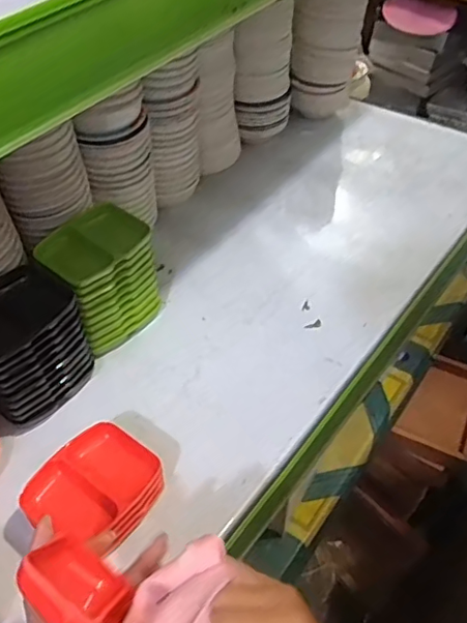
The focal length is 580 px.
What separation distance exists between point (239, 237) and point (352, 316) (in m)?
0.176

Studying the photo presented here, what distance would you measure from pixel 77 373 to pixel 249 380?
16.5 cm

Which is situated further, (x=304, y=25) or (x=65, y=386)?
(x=304, y=25)

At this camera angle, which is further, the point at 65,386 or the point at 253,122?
the point at 253,122

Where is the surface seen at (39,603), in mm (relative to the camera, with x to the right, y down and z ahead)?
(-93, 141, 266)

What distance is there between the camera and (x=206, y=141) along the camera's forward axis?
29.46 inches

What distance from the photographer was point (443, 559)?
3.804 feet

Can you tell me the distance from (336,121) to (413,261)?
0.321m

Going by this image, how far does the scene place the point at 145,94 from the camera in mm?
603

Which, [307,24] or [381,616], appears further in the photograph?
[381,616]

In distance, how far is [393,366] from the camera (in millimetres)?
747

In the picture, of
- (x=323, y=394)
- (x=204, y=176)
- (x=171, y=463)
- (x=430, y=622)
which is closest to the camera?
(x=171, y=463)

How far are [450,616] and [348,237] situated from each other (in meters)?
0.869

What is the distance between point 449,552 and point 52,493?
3.202 ft

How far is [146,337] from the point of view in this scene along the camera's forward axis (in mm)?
596

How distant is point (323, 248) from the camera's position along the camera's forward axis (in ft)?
2.299

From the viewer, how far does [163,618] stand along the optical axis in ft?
0.927

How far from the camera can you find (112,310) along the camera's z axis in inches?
22.07

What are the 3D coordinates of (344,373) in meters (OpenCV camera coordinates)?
(0.107, 0.060, 0.571)

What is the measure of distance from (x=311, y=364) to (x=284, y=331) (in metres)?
0.053

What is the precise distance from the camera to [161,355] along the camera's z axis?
581 millimetres

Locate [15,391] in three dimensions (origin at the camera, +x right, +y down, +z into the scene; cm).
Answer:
(-18.2, 6.7, 47.2)

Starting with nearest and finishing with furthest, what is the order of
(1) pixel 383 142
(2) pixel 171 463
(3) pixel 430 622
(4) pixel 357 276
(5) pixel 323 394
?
1. (2) pixel 171 463
2. (5) pixel 323 394
3. (4) pixel 357 276
4. (1) pixel 383 142
5. (3) pixel 430 622
